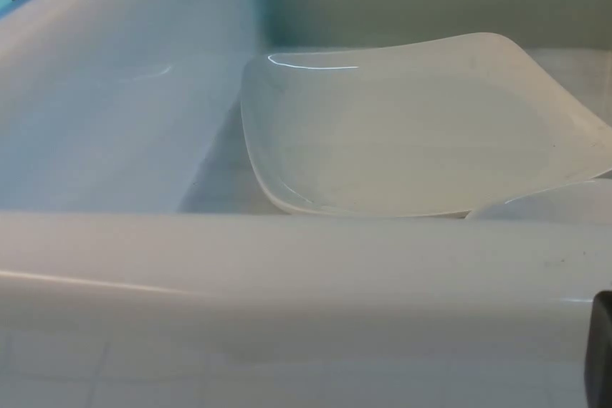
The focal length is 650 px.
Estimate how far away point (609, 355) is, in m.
0.098
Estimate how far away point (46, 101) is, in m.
0.255
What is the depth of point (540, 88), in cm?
51.0
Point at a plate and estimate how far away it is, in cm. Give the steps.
Pixel: (426, 129)
Opposite edges: (247, 147), (591, 111)
Apparent size = sqrt((591 - 247)^2 + (147 - 111)^2) = 346 px
Real size: about 24.7 cm
Distance from the camera = focal length * real size / apparent size = 650 * 24.7 / 346 = 46.4 cm
